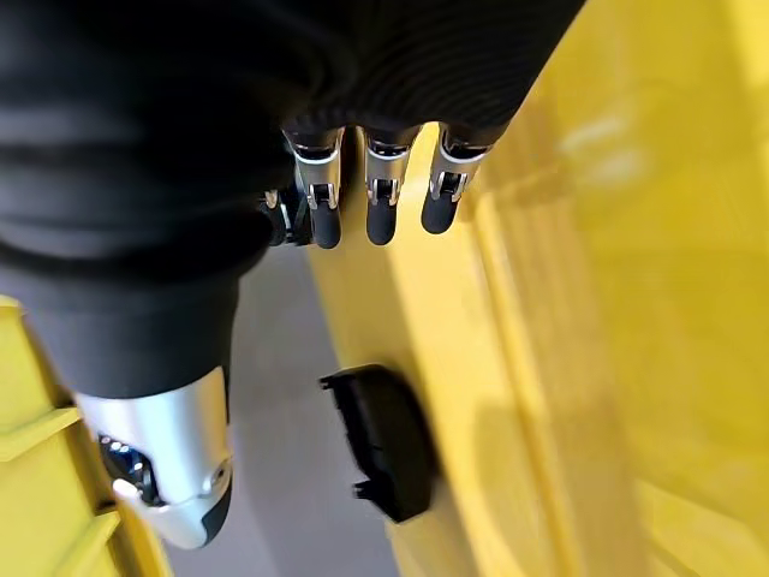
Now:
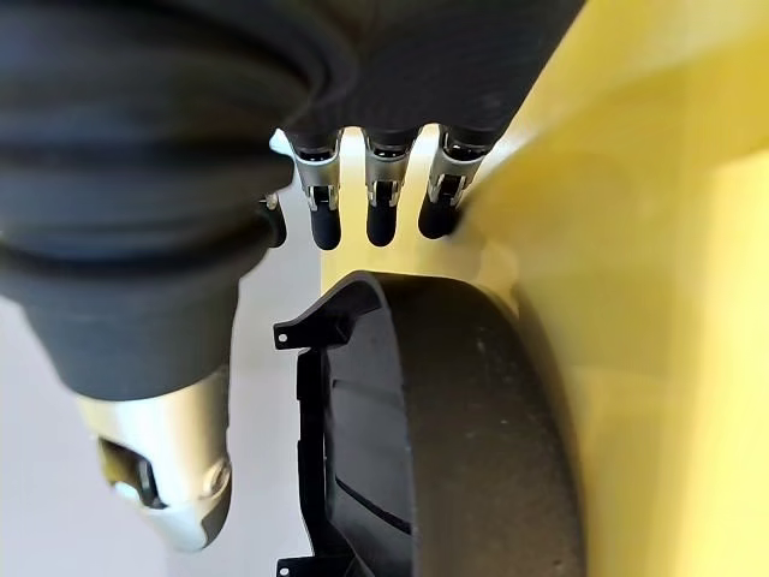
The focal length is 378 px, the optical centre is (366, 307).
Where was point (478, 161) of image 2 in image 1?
on the gripper
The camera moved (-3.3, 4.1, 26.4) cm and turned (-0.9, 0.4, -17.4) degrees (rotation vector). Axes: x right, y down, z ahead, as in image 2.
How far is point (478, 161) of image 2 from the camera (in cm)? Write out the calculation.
Same point in image 1: it moves with the camera, so can't triangulate
Estimated depth ≈ 11.7 cm
